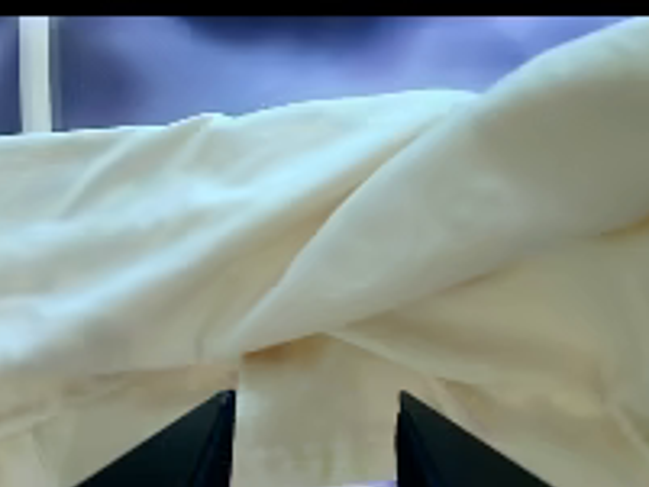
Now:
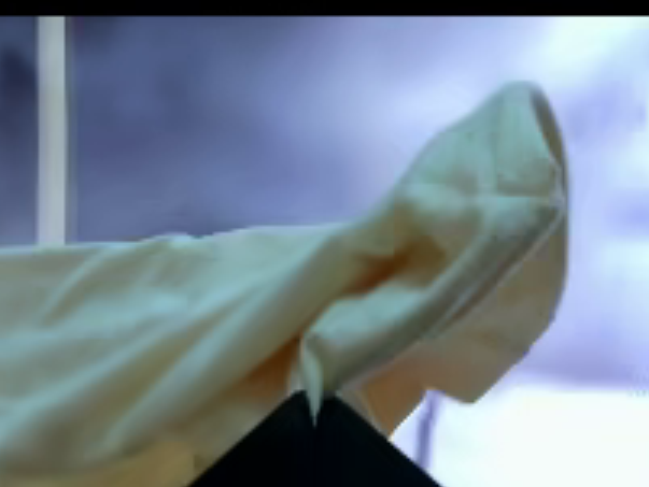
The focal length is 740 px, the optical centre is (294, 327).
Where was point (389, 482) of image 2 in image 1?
on the gripper
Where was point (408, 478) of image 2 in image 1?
on the gripper
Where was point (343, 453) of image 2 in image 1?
on the gripper
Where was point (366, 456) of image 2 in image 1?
on the gripper
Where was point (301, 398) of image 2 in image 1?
on the gripper
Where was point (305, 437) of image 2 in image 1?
on the gripper
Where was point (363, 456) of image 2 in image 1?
on the gripper
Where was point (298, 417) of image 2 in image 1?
on the gripper
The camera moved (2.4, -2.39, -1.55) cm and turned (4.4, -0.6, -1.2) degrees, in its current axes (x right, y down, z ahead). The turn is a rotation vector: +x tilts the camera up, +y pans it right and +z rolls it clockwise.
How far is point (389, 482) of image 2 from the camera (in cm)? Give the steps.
Match in image 1: it moves with the camera, so can't triangulate
Estimated depth ≈ 11.8 cm
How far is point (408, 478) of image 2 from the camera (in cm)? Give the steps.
Match in image 1: it moves with the camera, so can't triangulate
Estimated depth ≈ 12.0 cm
